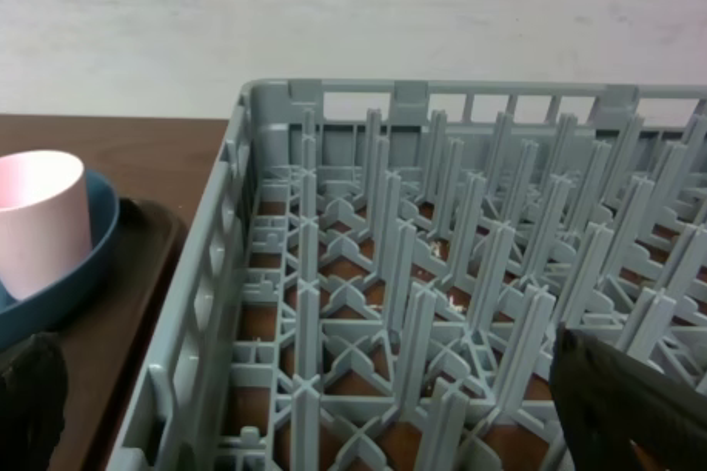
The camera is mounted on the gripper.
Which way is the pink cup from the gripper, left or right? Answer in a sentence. To center on the pink cup, the arm must translate left.
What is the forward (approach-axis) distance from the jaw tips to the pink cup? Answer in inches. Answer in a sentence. In the pointing direction, the distance still to close between the jaws and the pink cup is 7 inches.
